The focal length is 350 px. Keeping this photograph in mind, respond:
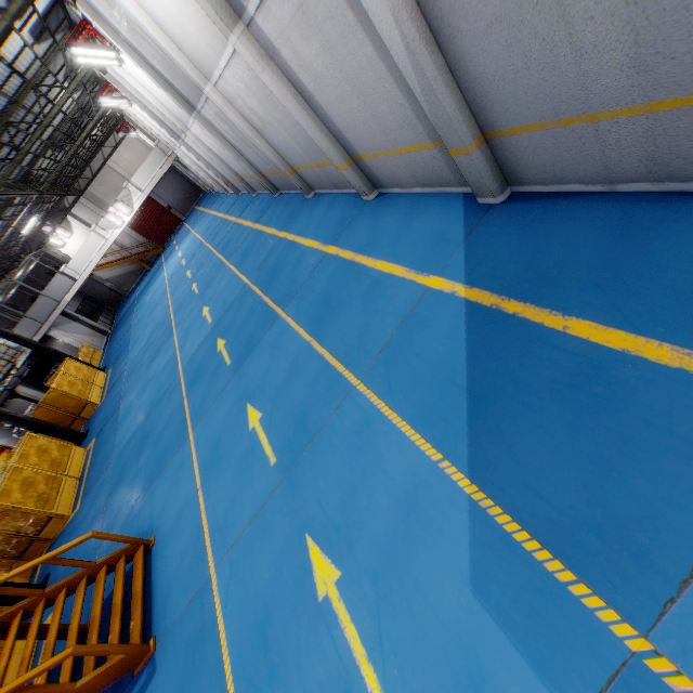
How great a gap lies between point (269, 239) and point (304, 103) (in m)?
6.14

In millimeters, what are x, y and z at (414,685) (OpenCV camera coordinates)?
(603, 3027, 3090)

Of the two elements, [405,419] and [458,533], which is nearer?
[458,533]

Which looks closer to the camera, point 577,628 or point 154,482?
point 577,628

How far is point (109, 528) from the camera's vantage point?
30.8 feet

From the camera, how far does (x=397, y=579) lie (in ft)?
12.0

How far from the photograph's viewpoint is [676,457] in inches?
106

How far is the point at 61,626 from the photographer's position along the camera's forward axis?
719 cm

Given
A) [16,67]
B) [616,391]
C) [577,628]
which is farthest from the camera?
[16,67]

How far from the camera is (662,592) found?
240 cm

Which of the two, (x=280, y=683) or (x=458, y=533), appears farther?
(x=280, y=683)

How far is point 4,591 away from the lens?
251 inches

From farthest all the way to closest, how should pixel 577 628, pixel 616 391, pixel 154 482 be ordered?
pixel 154 482 > pixel 616 391 > pixel 577 628

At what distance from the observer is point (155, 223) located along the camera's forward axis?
37.1 meters

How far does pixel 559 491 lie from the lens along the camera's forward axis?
3.09 m

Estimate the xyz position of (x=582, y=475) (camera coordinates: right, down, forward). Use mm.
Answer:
(2062, 1133, 3033)

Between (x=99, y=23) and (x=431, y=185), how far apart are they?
12.5 m

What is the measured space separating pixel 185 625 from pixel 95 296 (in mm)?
40943

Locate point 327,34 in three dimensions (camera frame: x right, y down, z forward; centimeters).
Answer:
(-28, -458, 508)

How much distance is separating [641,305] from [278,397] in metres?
5.74

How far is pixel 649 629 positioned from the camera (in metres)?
2.36

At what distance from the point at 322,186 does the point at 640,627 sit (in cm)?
1141

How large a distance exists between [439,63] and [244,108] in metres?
7.47
